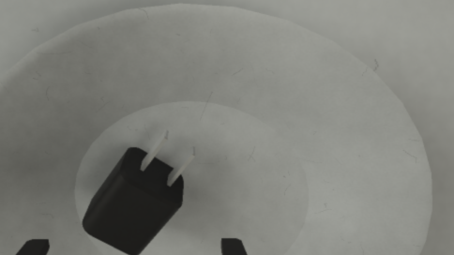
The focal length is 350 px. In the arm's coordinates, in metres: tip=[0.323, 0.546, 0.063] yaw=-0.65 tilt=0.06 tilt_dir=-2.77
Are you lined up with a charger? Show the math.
Charger: at (136, 199)
Where the gripper would land: (141, 213)
Error right in the image ≈ -0.002 m
Error up in the image ≈ 0.007 m
Image right, in the arm's axes = (cos(yaw), sin(yaw)) = (cos(-0.65), sin(-0.65)) = (0.796, -0.605)
Image up, in the arm's axes = (-sin(yaw), cos(yaw)) = (0.605, 0.796)
Move = error right × image right + error up × image up = -0.002 × (0.796, -0.605) + 0.007 × (0.605, 0.796) = (0.003, 0.007) m
New position = tip + move = (0.323, 0.546) + (0.003, 0.007) = (0.326, 0.553) m
Distance to move = √(0.003² + 0.007²) = 0.008 m
Lined up (within 0.02 m)? 0.008 < 0.02, so yes
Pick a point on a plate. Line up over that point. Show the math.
Plate: at (252, 176)
Where the gripper would land: (141, 213)
Error right in the image ≈ 0.046 m
Error up in the image ≈ 0.001 m
Image right, in the arm's axes = (cos(yaw), sin(yaw)) = (cos(-0.65), sin(-0.65)) = (0.796, -0.605)
Image up, in the arm's axes = (-sin(yaw), cos(yaw)) = (0.605, 0.796)
Move = error right × image right + error up × image up = 0.046 × (0.796, -0.605) + 0.001 × (0.605, 0.796) = (0.037, -0.027) m
New position = tip + move = (0.323, 0.546) + (0.037, -0.027) = (0.360, 0.519) m
Distance to move = √(0.037² + (-0.027)²) = 0.046 m
Lined up to begin with (within 0.02 m)? 0.046 ≥ 0.02, so no
